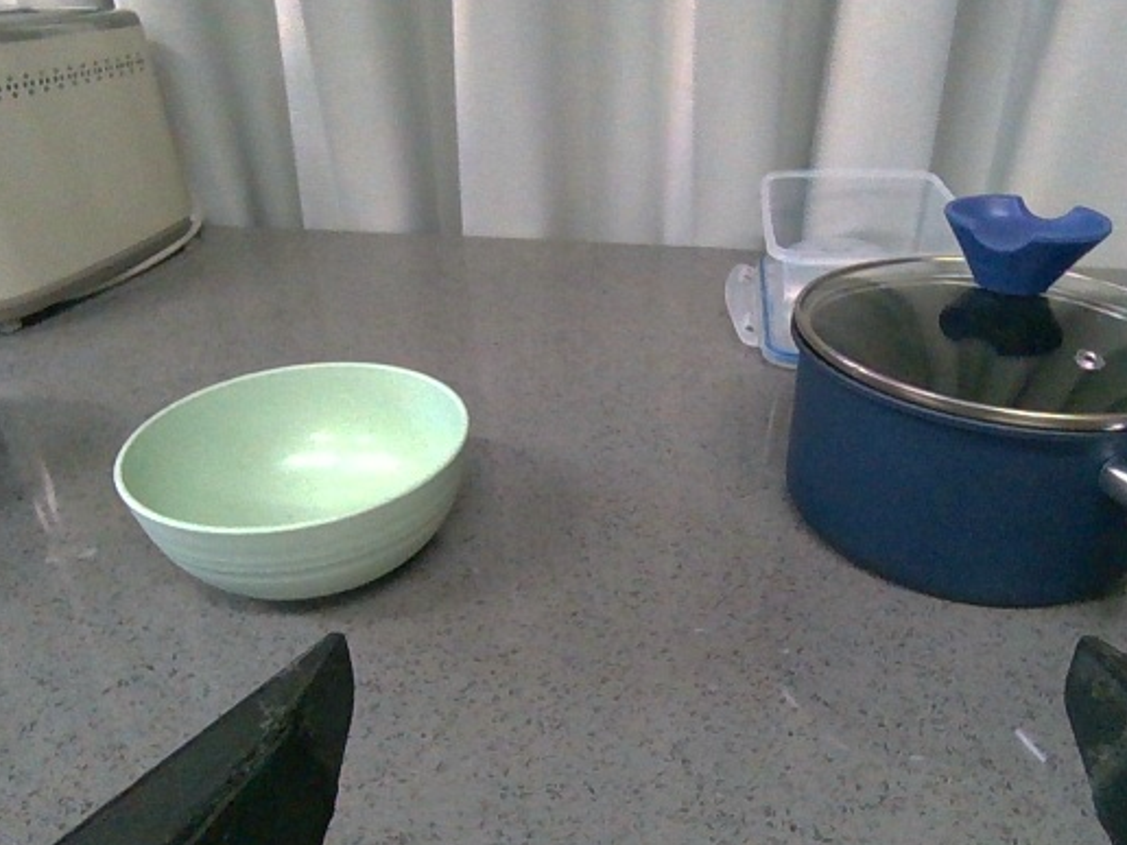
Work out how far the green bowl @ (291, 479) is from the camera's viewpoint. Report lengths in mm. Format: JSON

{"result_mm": 404}

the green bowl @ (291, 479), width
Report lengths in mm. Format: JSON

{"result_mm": 119}

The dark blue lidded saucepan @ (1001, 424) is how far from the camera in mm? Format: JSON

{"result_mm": 302}

